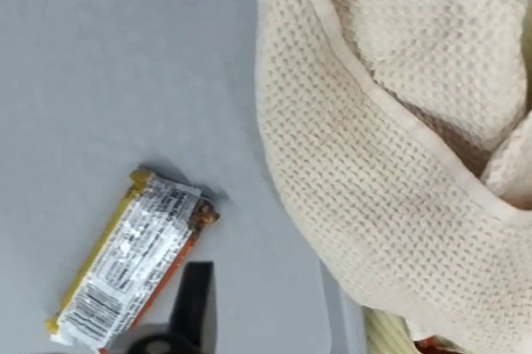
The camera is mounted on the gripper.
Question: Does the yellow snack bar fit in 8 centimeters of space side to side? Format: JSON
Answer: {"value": true}

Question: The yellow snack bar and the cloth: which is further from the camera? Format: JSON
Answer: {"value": "yellow snack bar"}

